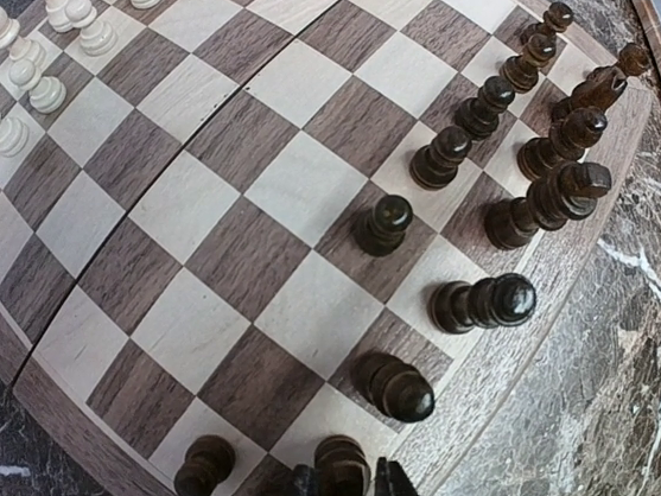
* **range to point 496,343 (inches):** 5.1
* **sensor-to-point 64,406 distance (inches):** 4.6
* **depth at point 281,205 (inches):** 5.2
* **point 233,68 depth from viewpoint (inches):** 5.6
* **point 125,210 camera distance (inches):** 5.1
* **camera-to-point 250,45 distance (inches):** 5.7
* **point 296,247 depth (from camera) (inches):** 5.2
